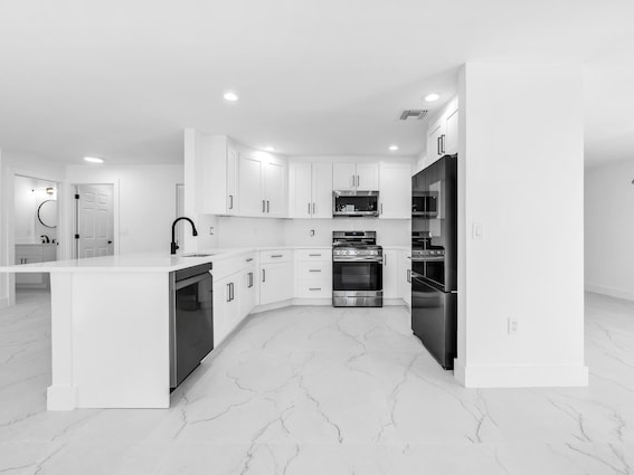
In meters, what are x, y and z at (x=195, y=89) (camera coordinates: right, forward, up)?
(-0.96, 2.68, 1.17)

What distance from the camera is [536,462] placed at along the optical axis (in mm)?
1467

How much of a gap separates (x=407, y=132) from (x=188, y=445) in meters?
3.43

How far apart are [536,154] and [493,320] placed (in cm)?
116

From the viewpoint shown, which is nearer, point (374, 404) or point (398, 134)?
point (374, 404)

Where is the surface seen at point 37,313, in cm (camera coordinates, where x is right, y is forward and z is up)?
(-354, 439, -97)

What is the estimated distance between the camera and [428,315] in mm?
2787

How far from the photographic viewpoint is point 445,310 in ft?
7.96

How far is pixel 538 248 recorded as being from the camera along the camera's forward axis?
2206 mm

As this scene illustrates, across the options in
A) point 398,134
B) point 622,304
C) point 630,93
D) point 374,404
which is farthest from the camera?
point 622,304

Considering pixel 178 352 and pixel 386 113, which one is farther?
pixel 386 113

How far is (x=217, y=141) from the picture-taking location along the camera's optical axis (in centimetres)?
394

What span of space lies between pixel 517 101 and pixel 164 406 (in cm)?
297

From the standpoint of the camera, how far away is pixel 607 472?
1391 millimetres

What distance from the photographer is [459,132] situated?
7.62 feet

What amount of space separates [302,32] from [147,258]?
1861 millimetres

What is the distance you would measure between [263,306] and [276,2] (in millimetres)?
3460

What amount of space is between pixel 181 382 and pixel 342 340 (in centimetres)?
148

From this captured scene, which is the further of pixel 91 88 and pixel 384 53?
pixel 91 88

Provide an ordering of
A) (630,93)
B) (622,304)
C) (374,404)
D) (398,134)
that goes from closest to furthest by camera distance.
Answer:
1. (374,404)
2. (630,93)
3. (398,134)
4. (622,304)

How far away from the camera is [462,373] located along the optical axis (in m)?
2.24

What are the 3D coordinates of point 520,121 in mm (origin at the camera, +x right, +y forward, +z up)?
(1382, 2210, 788)

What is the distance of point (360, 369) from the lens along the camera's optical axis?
2522mm
